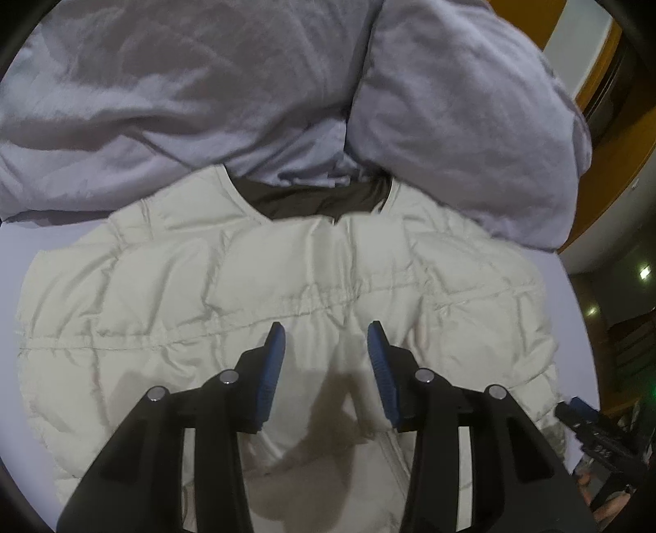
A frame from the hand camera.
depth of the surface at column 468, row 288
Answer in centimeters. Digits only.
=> 21.1
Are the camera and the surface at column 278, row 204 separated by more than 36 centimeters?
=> no
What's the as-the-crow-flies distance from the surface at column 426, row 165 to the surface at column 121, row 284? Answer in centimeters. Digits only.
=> 32.3
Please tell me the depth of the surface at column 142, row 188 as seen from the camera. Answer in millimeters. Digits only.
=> 204
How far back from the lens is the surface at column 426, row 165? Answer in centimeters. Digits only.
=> 26.8
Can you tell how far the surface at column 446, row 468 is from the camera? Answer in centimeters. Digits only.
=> 4.1
